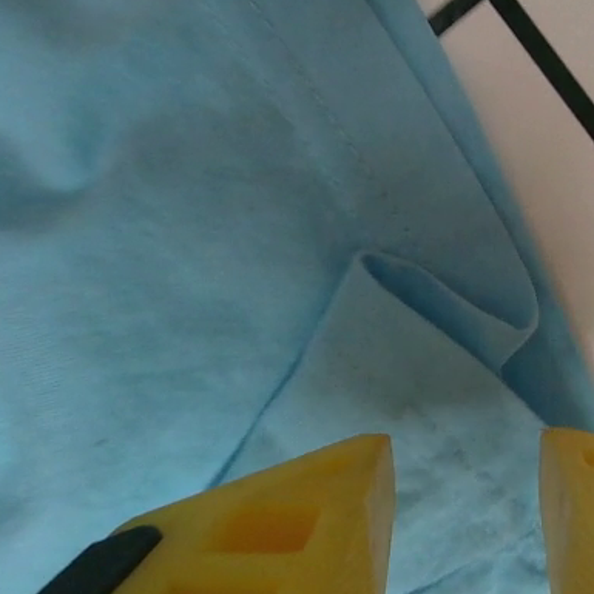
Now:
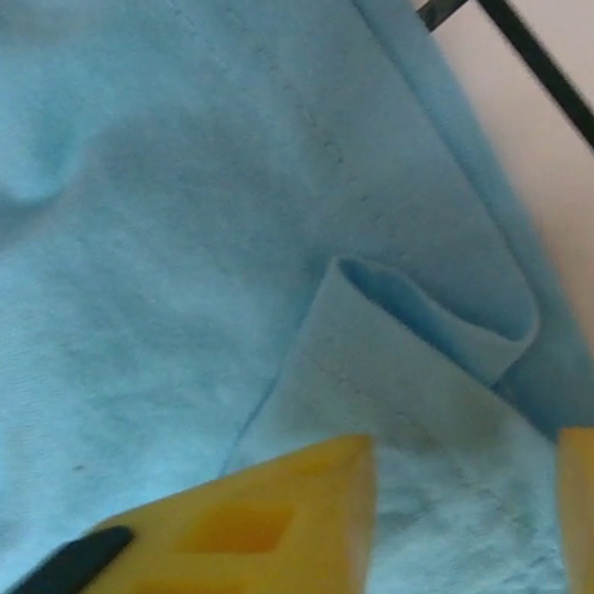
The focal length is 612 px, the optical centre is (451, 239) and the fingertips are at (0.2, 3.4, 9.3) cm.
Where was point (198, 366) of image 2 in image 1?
[219, 349]
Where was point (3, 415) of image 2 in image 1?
[26, 394]
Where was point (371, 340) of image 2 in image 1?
[386, 325]
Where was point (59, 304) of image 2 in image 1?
[87, 288]
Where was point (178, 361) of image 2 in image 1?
[200, 345]
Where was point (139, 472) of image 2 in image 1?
[159, 449]
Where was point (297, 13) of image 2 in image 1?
[325, 23]
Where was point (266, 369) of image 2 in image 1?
[284, 354]
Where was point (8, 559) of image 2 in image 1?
[27, 530]
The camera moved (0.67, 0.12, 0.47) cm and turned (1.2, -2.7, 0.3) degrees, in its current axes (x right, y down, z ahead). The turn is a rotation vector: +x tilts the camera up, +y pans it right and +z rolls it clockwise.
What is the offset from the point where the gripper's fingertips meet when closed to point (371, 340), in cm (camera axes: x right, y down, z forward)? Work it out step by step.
Match in image 1: (386, 325)
Lens distortion: small
Without the rotation = (386, 325) rotated by (-1.2, 2.7, -0.3) degrees = (415, 338)
Parallax in x = 415 − 371 = 44 px
Pixels from centre = 415 − 451 = -36 px
Depth = (focal length × move right − pixels from centre × move ahead) ÷ parallax = (612 × 0.67 − (-36) × 0.47) ÷ 44 = (410.04 − (-16.92)) ÷ 44 = 426.96 ÷ 44 = 9.7 cm
Right of the camera = (x − centre x) × depth ÷ focal length = (371 − 451) × 9.7 ÷ 612 = -1.3 cm
Down from the camera = (y − centre y) × depth ÷ focal length = (340 − 239) × 9.7 ÷ 612 = 1.6 cm
From the fingertips = (right, down, depth) − fingertips = (-1.3, 1.6, 9.7) − (0.2, 3.4, 9.3) = (-1.5, -1.8, 0.4) cm
Between the fingers? maybe
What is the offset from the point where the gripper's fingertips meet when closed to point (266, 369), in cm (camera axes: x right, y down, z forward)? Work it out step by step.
Match in image 1: (284, 354)
Lens distortion: small
Without the rotation = (284, 354) rotated by (-1.2, 2.7, -0.3) degrees = (315, 367)
Parallax in x = 315 − 266 = 49 px
Pixels from centre = 315 − 451 = -136 px
Depth = (focal length × move right − pixels from centre × move ahead) ÷ parallax = (612 × 0.67 − (-136) × 0.47) ÷ 49 = (410.04 − (-63.92)) ÷ 49 = 473.96 ÷ 49 = 9.7 cm
Right of the camera = (x − centre x) × depth ÷ focal length = (266 − 451) × 9.7 ÷ 612 = -2.9 cm
Down from the camera = (y − centre y) × depth ÷ focal length = (369 − 239) × 9.7 ÷ 612 = 2.1 cm
From the fingertips = (right, down, depth) − fingertips = (-2.9, 2.1, 9.7) − (0.2, 3.4, 9.3) = (-3.1, -1.3, 0.4) cm
Between the fingers? maybe
